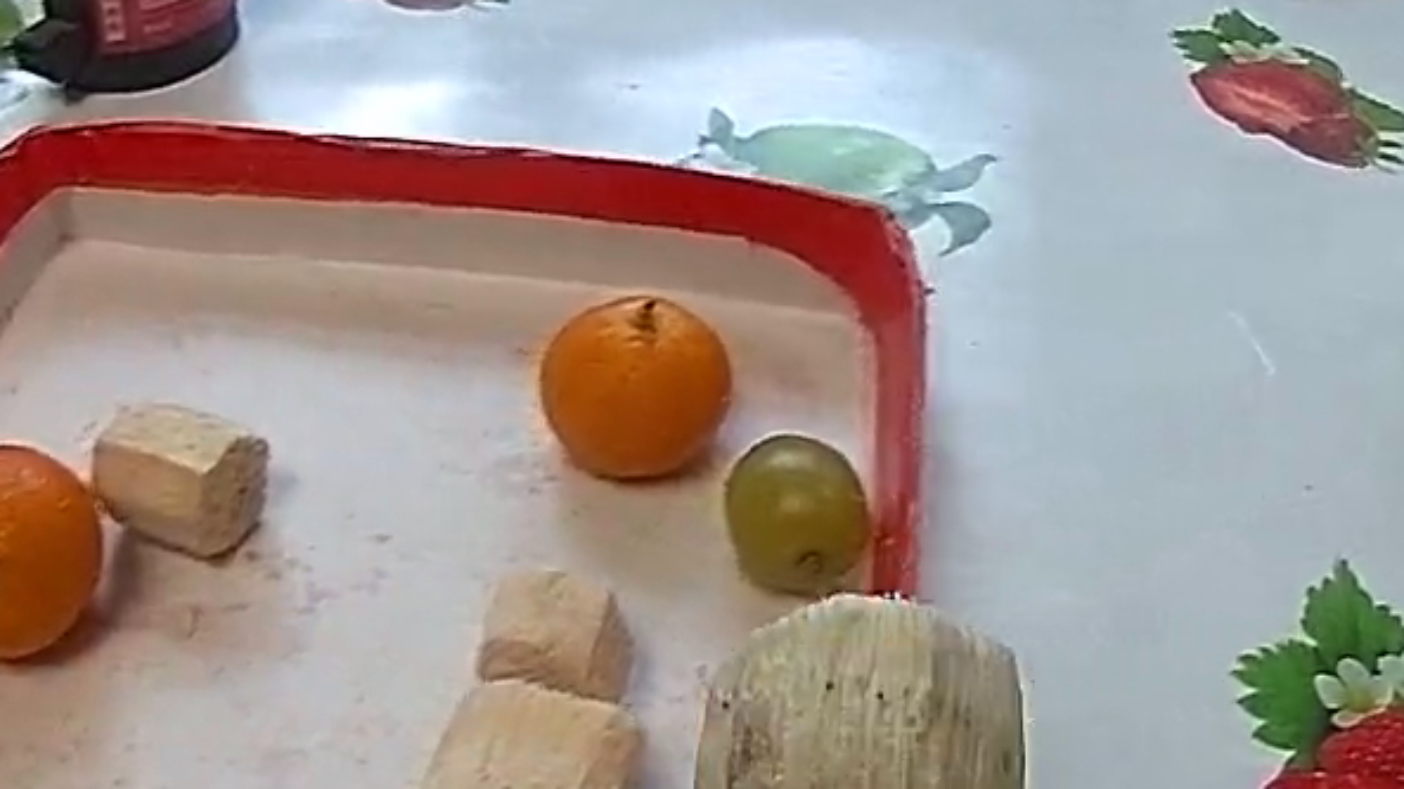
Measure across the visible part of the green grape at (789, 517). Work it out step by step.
Physical span ≈ 2.6 cm
Edges: (723, 517), (872, 517)
Span in the image = 872 − 723 = 149 px
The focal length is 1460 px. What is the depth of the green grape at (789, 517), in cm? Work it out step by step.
Distance = focal length × physical span / span in the image = 1460 × 2.6 / 149 = 25.5 cm
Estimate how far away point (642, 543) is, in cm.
26.6
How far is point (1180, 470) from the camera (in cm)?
30.1
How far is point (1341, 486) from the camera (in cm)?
30.4
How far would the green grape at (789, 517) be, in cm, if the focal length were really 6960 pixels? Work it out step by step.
Distance = focal length × physical span / span in the image = 6960 × 2.6 / 149 = 121.4 cm
